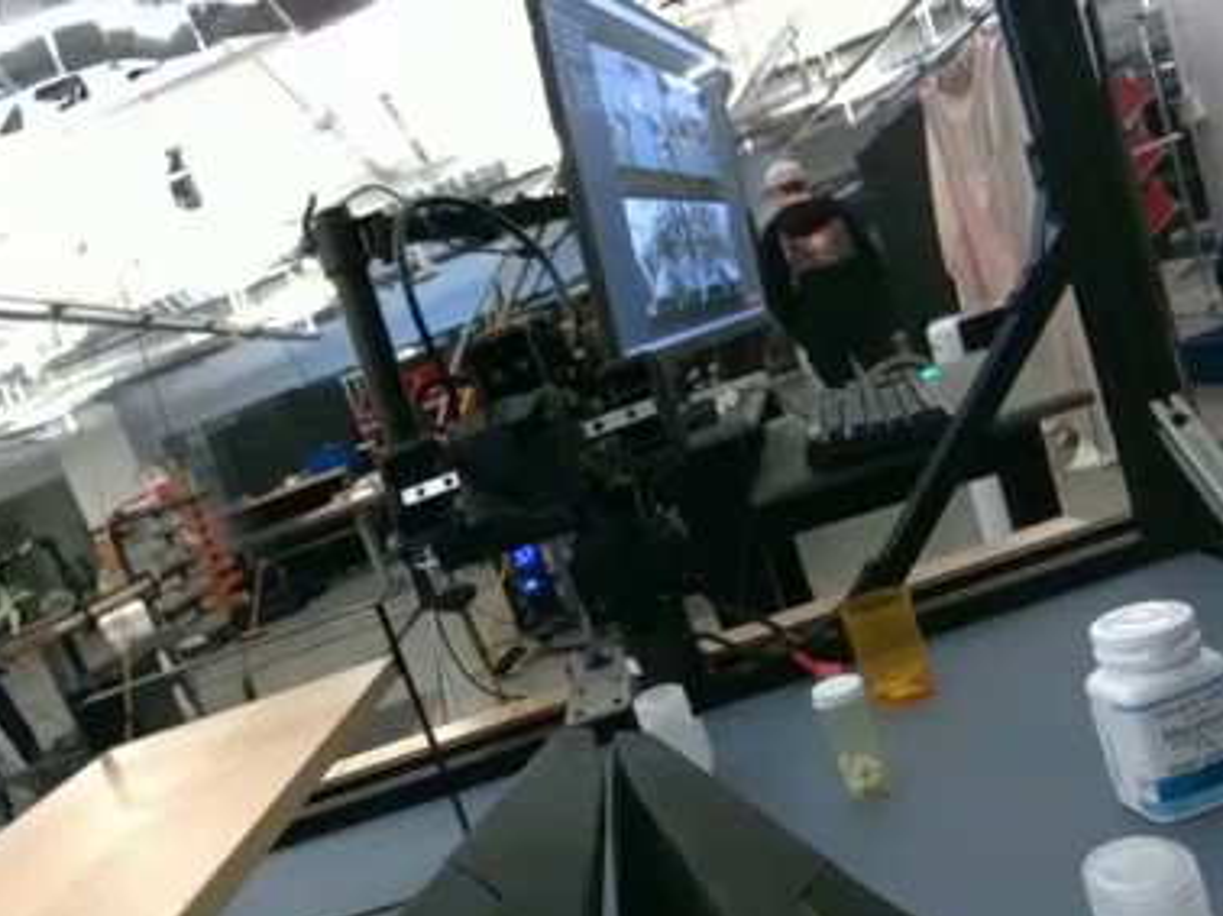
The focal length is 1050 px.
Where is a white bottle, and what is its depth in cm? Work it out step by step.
Location: (1166, 707)
Endpoints: (1138, 606), (1195, 812)
Apparent span = √((1195 − 1138)² + (812 − 606)²) = 214 px
Real span ≈ 8.9 cm
Distance from the camera = focal length × real span / apparent span = 1050 × 8.9 / 214 = 43.7 cm
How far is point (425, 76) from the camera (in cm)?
386.0
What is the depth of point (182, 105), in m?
3.848
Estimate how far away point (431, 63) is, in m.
3.846
